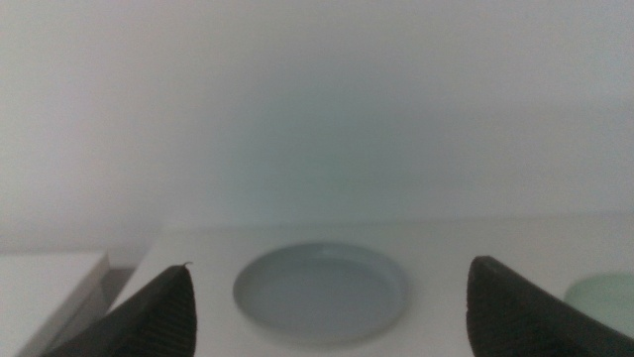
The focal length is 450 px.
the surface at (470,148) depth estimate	24.6 inches
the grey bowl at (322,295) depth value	18.9 inches
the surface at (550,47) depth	23.0 inches
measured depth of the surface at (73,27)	21.7 inches
